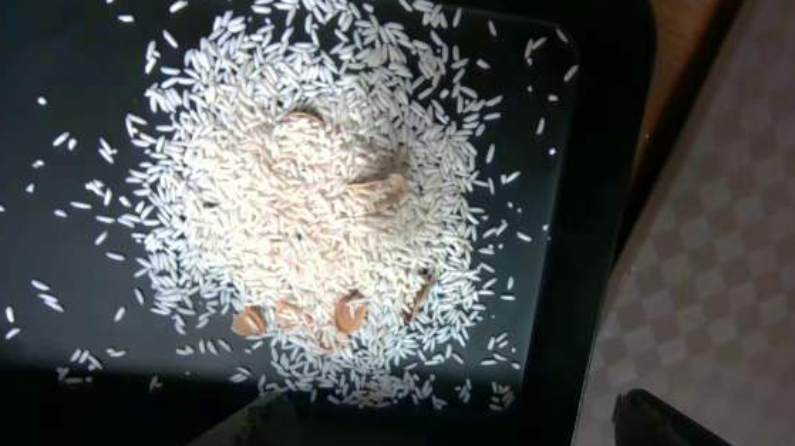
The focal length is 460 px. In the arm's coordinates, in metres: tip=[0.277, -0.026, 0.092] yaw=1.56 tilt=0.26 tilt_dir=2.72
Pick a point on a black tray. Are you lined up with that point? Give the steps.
Black tray: pixel (97, 429)
Where the gripper would land: (425, 284)
Offset right in the image ≈ -0.127 m
Offset up in the image ≈ -0.053 m
Image right, in the arm's axes = (cos(yaw), sin(yaw)) = (cos(1.56), sin(1.56)) = (0.011, 1.000)
Image up, in the arm's axes = (-sin(yaw), cos(yaw)) = (-1.000, 0.011)
Move = offset right × image right + offset up × image up = -0.127 × (0.011, 1.000) + (-0.053) × (-1.000, 0.011) = (0.052, -0.128) m
New position = tip + move = (0.277, -0.026) + (0.052, -0.128) = (0.329, -0.154) m
Distance to move = √(0.052² + (-0.128)²) = 0.138 m
Lined up (within 0.02 m)? 0.138 ≥ 0.02, so no
